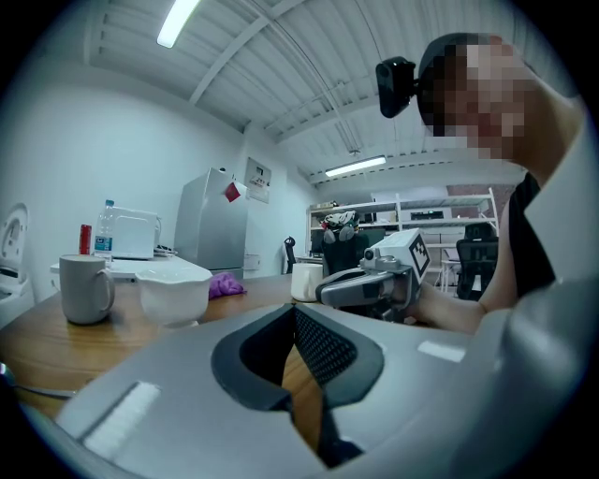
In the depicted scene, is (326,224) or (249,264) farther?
(249,264)

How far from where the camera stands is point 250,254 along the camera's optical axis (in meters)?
1.94

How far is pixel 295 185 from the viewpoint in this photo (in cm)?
304.5

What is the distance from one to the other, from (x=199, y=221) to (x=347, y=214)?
130.8 centimetres

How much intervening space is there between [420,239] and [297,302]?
0.983 ft

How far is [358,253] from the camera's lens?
4.386ft

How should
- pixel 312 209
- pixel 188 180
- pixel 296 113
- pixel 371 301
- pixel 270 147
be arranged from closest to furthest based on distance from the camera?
pixel 371 301, pixel 188 180, pixel 296 113, pixel 270 147, pixel 312 209

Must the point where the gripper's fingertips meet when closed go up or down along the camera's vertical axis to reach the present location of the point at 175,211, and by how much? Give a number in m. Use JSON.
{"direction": "up", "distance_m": 0.325}

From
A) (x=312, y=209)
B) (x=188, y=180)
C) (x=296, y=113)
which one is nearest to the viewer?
(x=188, y=180)

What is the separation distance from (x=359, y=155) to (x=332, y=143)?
76.7 cm

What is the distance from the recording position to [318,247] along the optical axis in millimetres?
3585

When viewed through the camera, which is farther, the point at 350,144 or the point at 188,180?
the point at 350,144

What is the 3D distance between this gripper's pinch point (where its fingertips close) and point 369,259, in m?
0.17

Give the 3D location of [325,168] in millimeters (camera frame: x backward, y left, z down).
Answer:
(-3314, -665, -1742)

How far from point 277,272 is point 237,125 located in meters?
2.56

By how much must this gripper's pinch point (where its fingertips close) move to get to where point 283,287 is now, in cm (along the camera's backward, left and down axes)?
(-36.6, 6.3, 12.1)

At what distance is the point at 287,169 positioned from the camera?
2790mm

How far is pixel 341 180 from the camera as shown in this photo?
3642 mm

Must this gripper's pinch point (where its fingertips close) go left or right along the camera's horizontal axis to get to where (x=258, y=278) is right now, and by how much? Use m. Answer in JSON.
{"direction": "left", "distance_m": 0.184}

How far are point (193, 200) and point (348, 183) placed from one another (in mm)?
3563

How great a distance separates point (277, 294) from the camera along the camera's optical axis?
0.39 metres

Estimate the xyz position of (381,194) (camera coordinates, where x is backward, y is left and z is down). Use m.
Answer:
(-3.166, -2.069, -1.102)

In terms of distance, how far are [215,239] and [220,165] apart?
3.746 feet

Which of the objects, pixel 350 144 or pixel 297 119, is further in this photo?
pixel 350 144

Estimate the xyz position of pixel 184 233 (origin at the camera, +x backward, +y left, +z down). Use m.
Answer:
(-1.045, 0.999, -0.040)

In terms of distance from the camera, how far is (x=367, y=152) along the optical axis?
8.577ft

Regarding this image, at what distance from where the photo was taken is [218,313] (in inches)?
9.13
